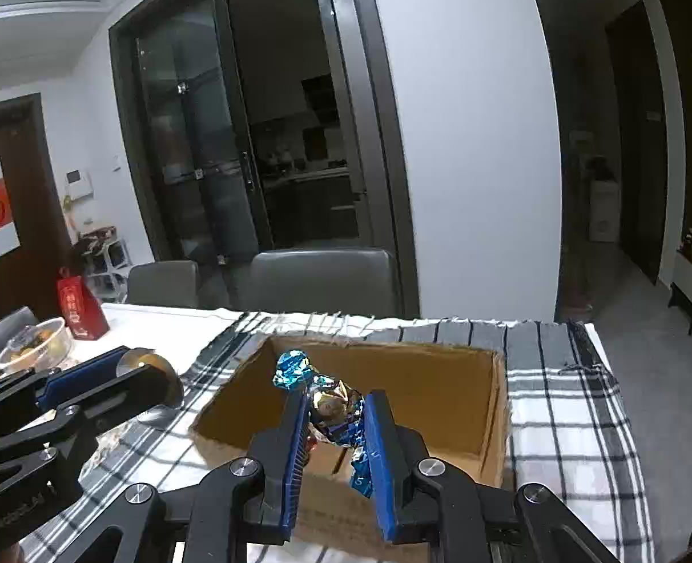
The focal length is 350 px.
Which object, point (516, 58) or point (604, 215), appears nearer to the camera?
point (516, 58)

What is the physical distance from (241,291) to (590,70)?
3.557 m

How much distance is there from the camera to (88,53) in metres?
1.451

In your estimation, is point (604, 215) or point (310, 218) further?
point (310, 218)

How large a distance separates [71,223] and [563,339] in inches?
103.69

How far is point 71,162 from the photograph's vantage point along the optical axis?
175.1cm

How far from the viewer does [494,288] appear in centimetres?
133.5

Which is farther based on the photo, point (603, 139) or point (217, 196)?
point (603, 139)

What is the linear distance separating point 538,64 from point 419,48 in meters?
0.428

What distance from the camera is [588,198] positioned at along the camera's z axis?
2615mm

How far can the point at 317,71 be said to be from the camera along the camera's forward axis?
10.259 ft

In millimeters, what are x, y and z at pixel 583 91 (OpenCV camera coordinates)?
(2271, -1860, 2433)

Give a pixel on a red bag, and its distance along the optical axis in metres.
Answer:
(81, 309), 0.757 metres

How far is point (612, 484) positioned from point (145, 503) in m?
0.410

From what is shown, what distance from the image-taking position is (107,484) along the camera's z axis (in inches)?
13.42

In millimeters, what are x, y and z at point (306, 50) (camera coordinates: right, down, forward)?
(-384, -2380, 3033)

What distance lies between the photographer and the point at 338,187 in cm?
342.0

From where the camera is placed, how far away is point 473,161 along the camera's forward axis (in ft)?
3.832
